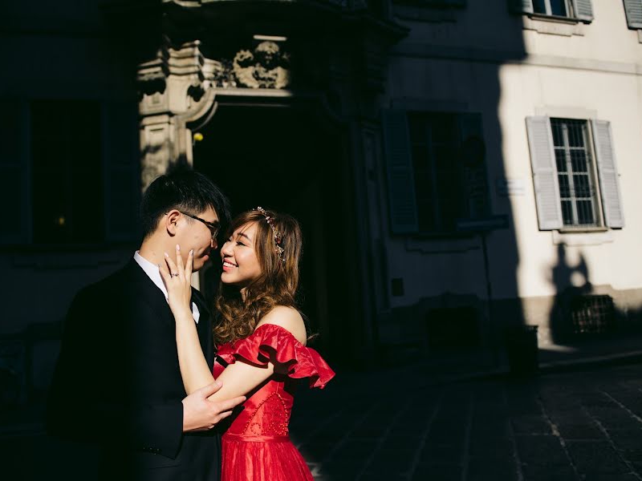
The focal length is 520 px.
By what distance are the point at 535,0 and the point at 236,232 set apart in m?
11.8

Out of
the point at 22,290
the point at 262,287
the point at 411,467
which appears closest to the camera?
the point at 262,287

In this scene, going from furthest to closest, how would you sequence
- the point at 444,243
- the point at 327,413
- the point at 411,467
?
the point at 444,243 > the point at 327,413 > the point at 411,467

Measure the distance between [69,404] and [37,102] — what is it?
8.52 meters

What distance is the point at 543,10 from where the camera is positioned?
37.5ft

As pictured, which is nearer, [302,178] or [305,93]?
[305,93]

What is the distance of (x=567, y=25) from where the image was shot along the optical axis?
1136 centimetres

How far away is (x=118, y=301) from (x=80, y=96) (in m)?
8.12

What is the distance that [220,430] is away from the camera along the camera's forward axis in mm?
1788

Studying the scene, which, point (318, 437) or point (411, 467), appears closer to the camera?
point (411, 467)

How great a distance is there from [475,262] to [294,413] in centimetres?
550

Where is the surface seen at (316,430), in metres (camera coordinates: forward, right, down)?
(5.10, -0.04, 1.87)

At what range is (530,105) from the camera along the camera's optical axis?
10.8 meters

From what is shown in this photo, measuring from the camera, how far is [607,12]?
38.7ft

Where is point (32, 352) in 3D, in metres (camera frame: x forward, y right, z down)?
(7.90, -4.41, 1.71)

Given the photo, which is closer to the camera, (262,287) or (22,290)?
(262,287)

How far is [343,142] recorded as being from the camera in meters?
9.51

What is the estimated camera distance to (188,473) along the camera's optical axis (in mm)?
1561

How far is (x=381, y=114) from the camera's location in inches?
385

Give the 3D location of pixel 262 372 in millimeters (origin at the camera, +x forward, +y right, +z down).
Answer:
(1834, -206, 467)

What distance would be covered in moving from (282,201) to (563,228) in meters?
6.39

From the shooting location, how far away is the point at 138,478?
147 cm

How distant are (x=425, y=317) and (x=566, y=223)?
388 centimetres
